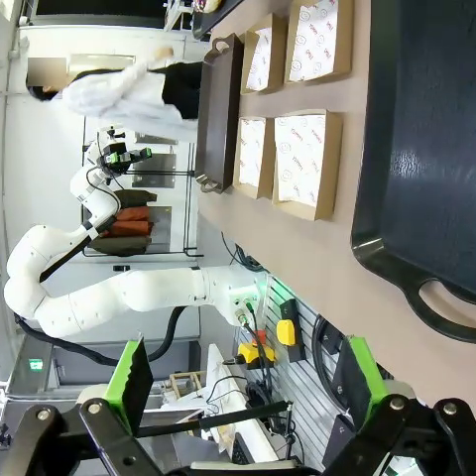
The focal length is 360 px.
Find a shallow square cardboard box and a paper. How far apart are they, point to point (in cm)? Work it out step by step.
Shallow square cardboard box: at (322, 210), depth ≈ 46.4 cm
Paper: at (298, 133), depth ≈ 50.2 cm
Difference in the image plane ≈ 12.0 cm
Depth difference = 50.2 - 46.4 = 3.8 cm
Straight-line distance = √(difference in the image plane² + depth difference²) = √(12.0² + 3.8²) = 12.6 cm
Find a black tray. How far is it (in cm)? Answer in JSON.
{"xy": [455, 205], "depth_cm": 27.5}
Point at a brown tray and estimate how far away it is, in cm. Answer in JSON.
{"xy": [221, 63], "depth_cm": 89.7}
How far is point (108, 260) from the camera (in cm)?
434.8
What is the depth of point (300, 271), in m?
0.549
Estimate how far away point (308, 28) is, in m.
0.473
